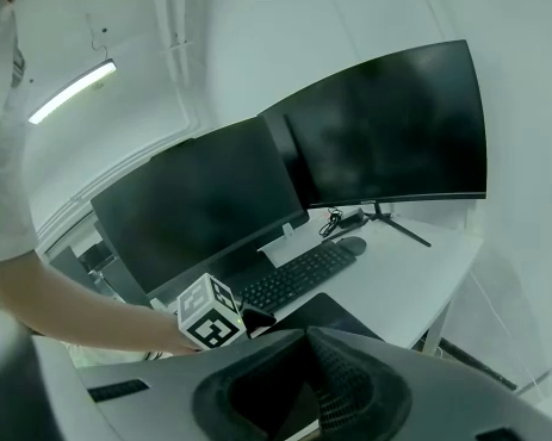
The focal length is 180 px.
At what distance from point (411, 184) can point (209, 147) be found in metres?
0.529

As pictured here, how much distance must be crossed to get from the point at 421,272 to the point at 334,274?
20.7cm

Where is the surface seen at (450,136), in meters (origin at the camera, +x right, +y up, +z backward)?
(0.362, 0.197, -0.266)

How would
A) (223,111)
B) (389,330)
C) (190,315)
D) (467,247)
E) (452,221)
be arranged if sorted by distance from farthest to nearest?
(223,111), (452,221), (467,247), (389,330), (190,315)

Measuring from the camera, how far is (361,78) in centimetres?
34.1

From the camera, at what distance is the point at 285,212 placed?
0.552m

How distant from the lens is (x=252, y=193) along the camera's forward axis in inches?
20.33

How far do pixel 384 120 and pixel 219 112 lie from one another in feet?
8.667

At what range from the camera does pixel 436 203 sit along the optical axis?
0.410 m

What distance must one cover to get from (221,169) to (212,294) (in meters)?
0.354

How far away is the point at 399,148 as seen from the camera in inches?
14.04

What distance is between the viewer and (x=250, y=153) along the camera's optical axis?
1.650 ft

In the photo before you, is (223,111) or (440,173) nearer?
(440,173)

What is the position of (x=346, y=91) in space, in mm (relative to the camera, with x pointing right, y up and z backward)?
(159, 326, -380)

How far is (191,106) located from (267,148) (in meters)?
2.970

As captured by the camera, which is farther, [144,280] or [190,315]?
[144,280]

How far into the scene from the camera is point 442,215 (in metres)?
0.406

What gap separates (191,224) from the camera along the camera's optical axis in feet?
1.567

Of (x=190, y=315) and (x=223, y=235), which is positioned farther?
(x=223, y=235)

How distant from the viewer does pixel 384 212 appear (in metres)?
0.549

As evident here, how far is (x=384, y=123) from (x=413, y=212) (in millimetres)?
321

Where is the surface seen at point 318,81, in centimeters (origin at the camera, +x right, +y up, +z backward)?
(9.7, 36.9, -41.1)

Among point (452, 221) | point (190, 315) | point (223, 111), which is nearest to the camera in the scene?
point (190, 315)
